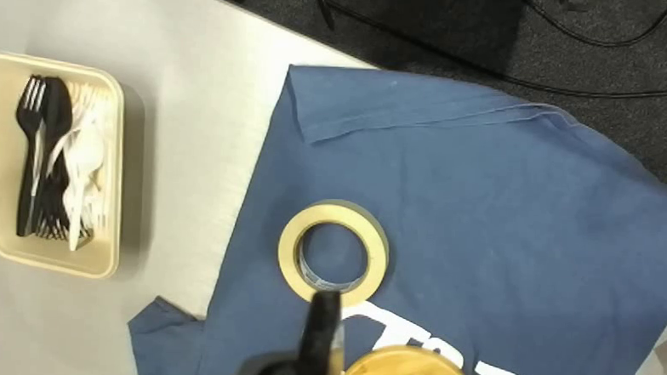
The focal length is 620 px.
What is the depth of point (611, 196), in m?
0.60
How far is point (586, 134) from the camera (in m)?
0.60
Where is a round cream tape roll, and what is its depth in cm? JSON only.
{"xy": [333, 212], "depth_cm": 61.7}
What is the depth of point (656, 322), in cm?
62.8
